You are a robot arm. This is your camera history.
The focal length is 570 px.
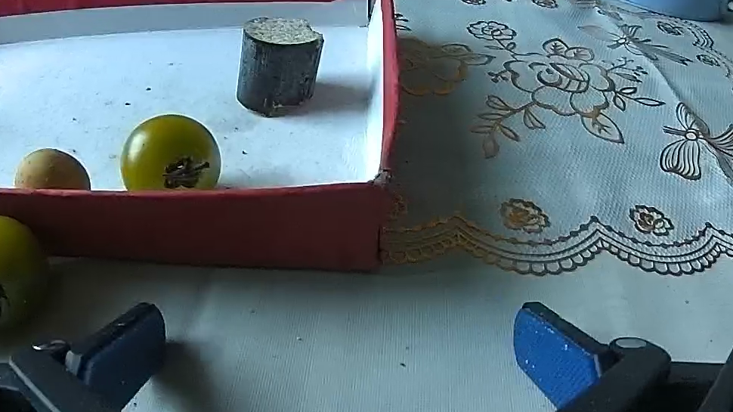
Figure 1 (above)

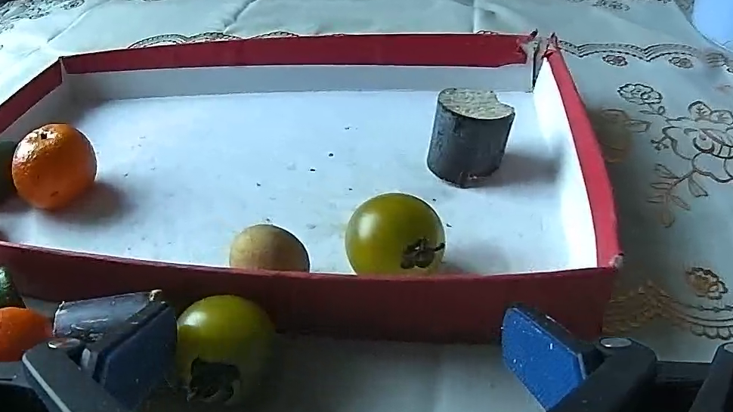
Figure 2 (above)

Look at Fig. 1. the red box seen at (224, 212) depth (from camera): 15.6 cm
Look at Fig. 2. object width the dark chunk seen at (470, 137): 3.3 cm
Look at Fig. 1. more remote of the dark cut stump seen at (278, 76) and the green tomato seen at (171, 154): the dark cut stump
